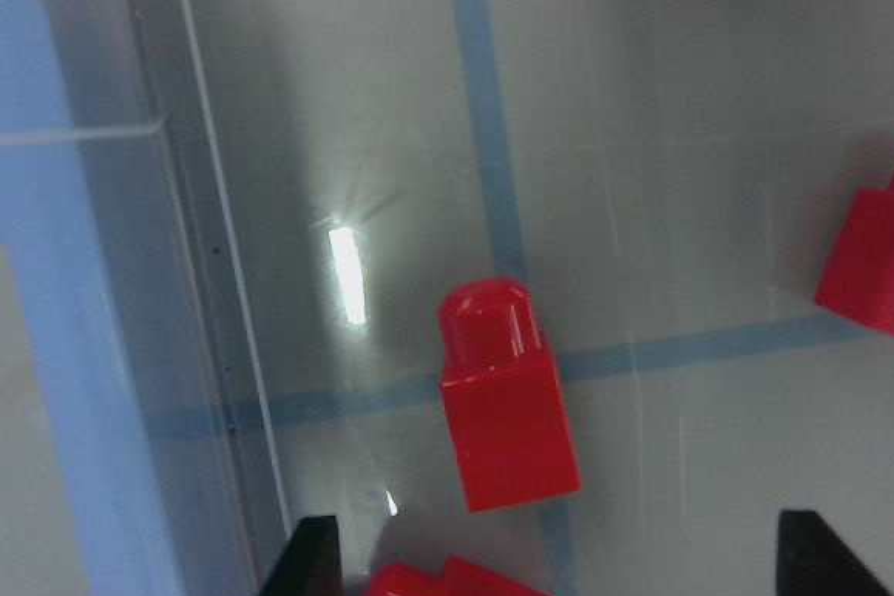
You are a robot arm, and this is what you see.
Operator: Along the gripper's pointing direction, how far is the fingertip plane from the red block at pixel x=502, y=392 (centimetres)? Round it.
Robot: Close to 3 cm.
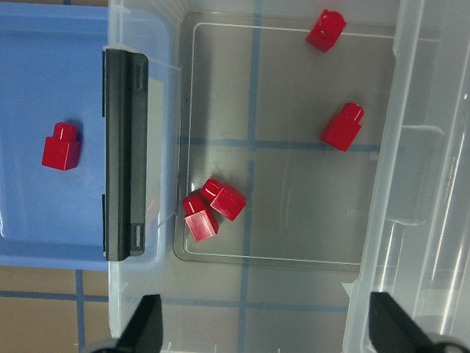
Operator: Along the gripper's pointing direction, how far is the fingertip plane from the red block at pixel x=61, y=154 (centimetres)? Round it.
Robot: Close to 27 cm.
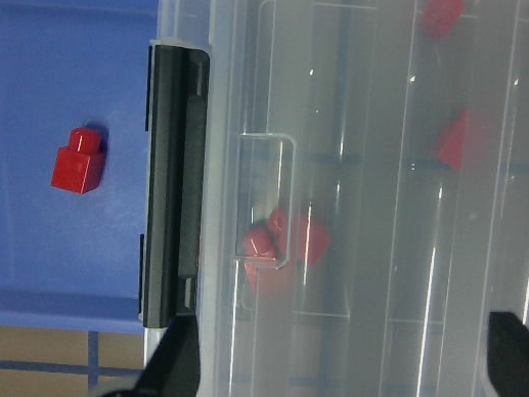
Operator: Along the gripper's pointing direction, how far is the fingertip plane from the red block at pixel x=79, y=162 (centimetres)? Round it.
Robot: Close to 28 cm.
